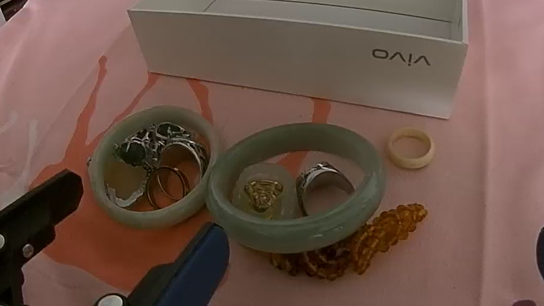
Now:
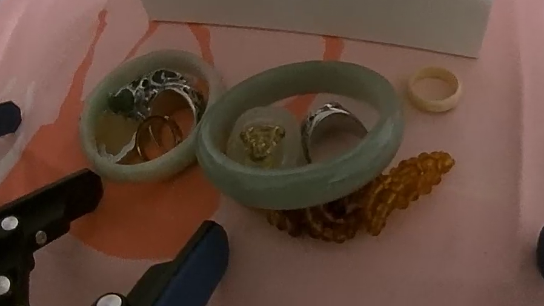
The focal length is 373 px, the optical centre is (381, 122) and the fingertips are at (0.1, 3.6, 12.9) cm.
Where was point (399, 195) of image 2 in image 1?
[381, 240]
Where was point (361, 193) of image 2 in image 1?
[349, 239]
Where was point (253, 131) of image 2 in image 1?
[255, 185]
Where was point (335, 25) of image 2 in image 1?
[322, 89]
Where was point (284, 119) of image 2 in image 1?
[281, 175]
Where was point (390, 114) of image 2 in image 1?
[373, 172]
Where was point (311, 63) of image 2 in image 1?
[302, 125]
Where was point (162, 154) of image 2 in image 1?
[172, 203]
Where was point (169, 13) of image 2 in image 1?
[169, 66]
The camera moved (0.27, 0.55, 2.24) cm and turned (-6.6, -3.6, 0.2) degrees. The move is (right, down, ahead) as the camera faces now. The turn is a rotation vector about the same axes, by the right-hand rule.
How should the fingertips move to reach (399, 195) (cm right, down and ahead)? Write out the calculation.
In image 1: (381, 240)
Lens distortion: small
With the camera's turn undone = (381, 240) rotated by (6.6, 3.6, -0.2) degrees = (404, 194)
Parallax in x = 404 - 399 = 5 px, too small to triangulate
Estimated depth ≈ 11.1 cm
Right of the camera = (x - centre x) * depth / focal length = (399 - 381) * 11.1 / 373 = 0.5 cm
Down from the camera = (y - centre y) * depth / focal length = (195 - 122) * 11.1 / 373 = 2.2 cm
Offset = (right, down, depth) - fingertips = (0.5, 2.2, 11.1) - (0.1, 3.6, 12.9) = (0.4, -1.4, -1.8) cm
If I closed now, would that point be between the fingertips? no
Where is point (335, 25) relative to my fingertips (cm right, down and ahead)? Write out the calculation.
In image 1: (322, 89)
Lens distortion: too large to triangulate
Estimated depth ≈ 16.4 cm
Right of the camera ≈ -2.1 cm
Down from the camera ≈ -4.4 cm
Offset = (right, down, depth) - fingertips = (-2.1, -4.4, 16.4) - (0.1, 3.6, 12.9) = (-2.2, -8.0, 3.5) cm
If I closed now, would that point be between the fingertips? no
